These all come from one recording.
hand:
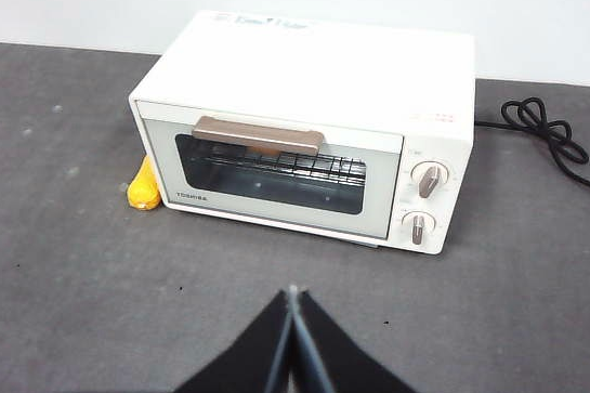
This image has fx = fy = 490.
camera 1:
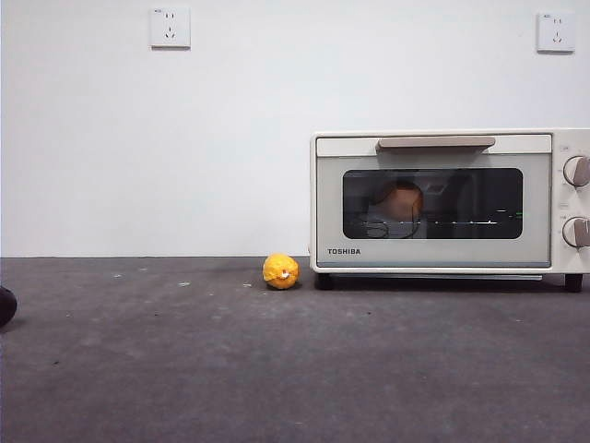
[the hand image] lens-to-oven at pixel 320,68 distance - 0.546 meters
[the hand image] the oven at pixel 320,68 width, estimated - 0.355 meters
